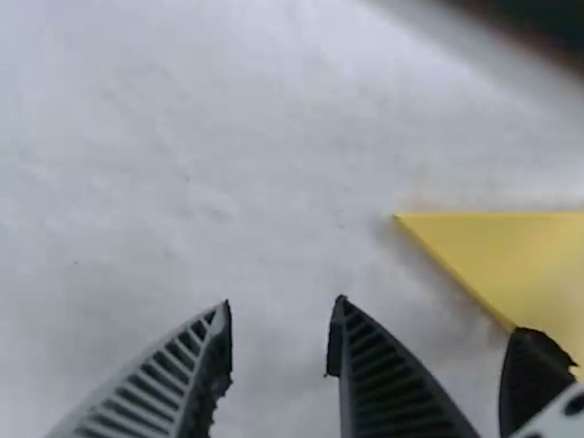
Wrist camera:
Estimate how far from the lens the spot at pixel [378, 428] is. In centimeters, please. Tell me briefly.
Somewhere near 8.8 cm.
Is the spot at pixel [115, 338] at a shallower depth than the spot at pixel [146, 405]? True or false?
False
Can you measure the spot at pixel [378, 428] to the spot at pixel [386, 197], in centimeters? Tell me briefly.
Somewhere around 7.1 cm.
So how far away from us is the spot at pixel [6, 300] in this picture, in centimeters? Answer in a sentence.
It's roughly 14.1 cm from the lens.
the depth at the spot at pixel [314, 419], in centimeters? Answer in a sentence.
That's 14.8 cm.
Estimate how far the spot at pixel [115, 338] lies from the spot at pixel [193, 42] in the physical scene. In centimeters, please. Tell me briefly.
Best guess: 8.4 cm.
